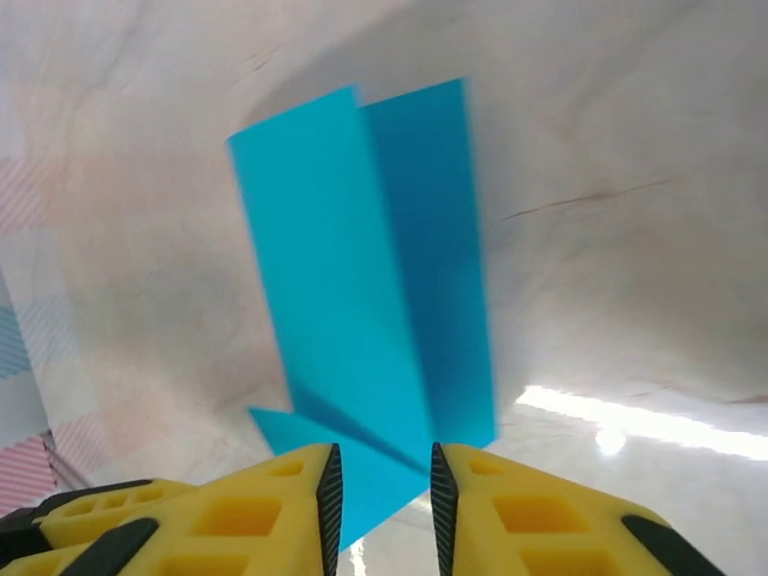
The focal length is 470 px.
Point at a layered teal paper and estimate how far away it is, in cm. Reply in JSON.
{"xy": [377, 234], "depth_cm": 14.8}
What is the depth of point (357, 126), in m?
0.14
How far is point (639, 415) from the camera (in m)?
0.12
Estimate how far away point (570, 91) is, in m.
0.11
